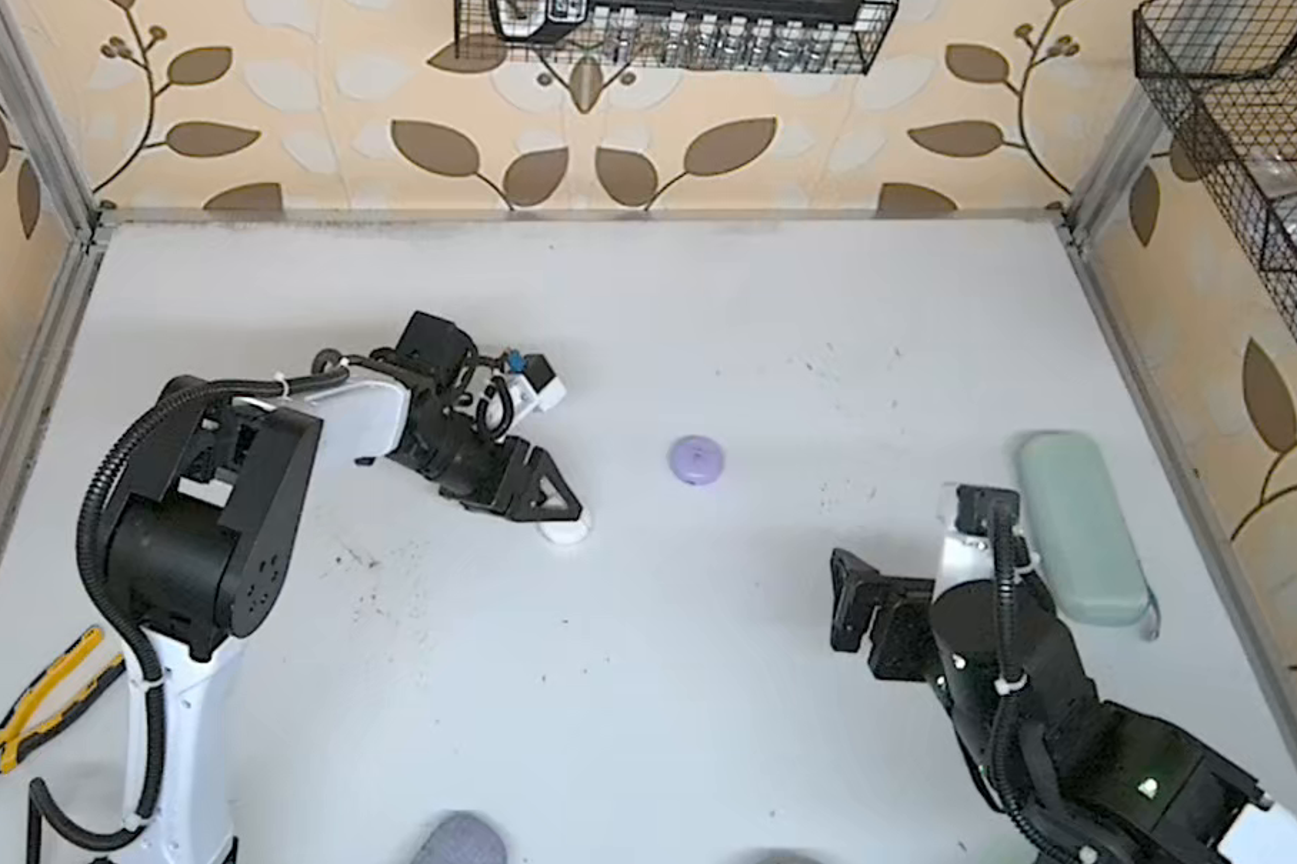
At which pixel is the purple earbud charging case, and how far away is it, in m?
(696, 460), 1.000 m
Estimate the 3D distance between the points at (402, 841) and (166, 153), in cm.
77.8
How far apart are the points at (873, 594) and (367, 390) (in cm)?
37.2
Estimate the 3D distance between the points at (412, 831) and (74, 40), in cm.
83.6
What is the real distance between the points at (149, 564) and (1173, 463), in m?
1.002
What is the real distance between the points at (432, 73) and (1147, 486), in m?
0.812
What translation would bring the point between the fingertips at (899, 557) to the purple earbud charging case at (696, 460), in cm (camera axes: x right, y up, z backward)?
-11.7, 4.6, -20.9
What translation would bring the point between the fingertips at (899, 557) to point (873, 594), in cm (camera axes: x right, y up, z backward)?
-4.8, -0.6, 8.5
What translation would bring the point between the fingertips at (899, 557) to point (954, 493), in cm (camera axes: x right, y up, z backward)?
0.1, 6.4, 9.9
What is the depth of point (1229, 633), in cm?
90.8
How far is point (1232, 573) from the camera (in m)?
0.994
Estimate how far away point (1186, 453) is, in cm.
108.1
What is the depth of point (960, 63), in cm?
110.3
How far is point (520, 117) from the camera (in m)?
1.155
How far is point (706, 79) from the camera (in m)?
1.139
